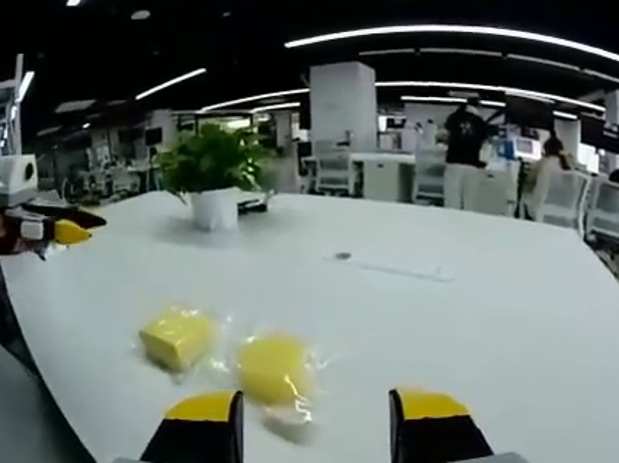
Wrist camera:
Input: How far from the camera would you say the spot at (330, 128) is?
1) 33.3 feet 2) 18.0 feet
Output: 2
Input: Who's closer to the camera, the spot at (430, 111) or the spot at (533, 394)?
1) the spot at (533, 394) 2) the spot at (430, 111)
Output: 1
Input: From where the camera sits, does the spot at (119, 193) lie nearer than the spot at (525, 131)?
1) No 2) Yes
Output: 1
